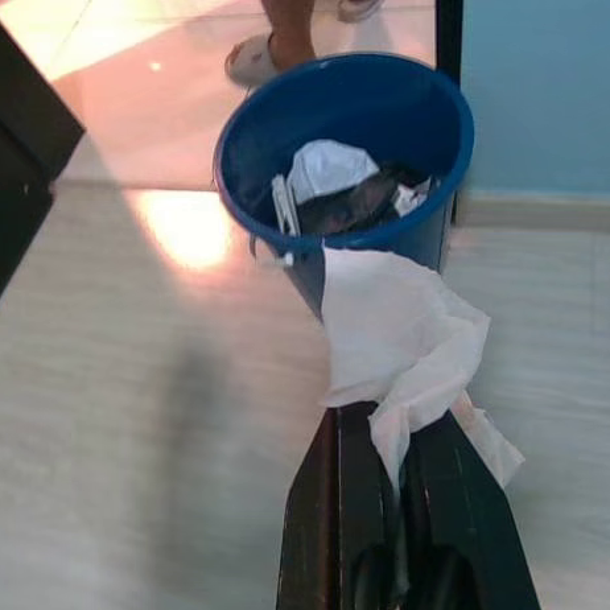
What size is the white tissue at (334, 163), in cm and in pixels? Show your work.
Physical size: about 11.0 cm
Edges: (286, 179), (365, 153)
Size in pixels = sqrt((365 - 286)^2 + (179 - 153)^2) = 83 px
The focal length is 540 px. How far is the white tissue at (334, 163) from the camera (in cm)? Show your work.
Depth = focal length * physical size / size in pixels = 540 * 11.0 / 83 = 71.6 cm
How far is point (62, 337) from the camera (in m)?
0.87
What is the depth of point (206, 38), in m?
1.16
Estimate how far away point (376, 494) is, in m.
0.07
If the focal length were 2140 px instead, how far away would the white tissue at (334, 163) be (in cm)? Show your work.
Depth = focal length * physical size / size in pixels = 2140 * 11.0 / 83 = 283.6 cm
